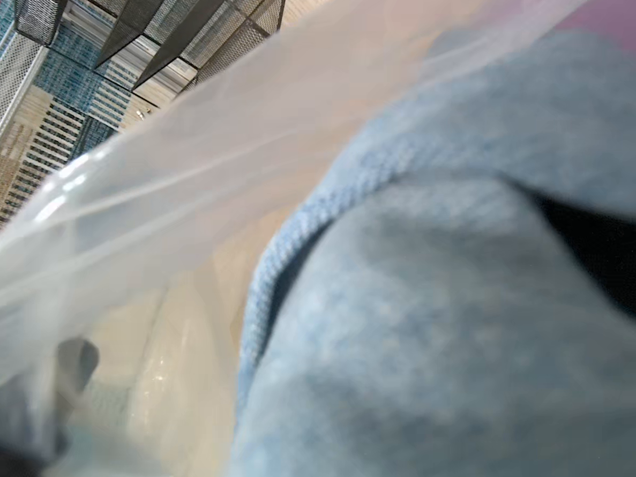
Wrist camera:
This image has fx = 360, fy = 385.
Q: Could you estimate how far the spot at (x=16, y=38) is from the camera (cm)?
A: approx. 62.4 cm
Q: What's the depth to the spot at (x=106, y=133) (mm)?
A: approx. 740 mm
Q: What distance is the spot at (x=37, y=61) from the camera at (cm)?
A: approx. 63.0 cm
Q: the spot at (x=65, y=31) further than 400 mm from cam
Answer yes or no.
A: yes
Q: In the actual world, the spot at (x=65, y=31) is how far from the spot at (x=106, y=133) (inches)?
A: approx. 7.8 in
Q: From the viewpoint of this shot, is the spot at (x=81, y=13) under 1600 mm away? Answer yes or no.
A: yes
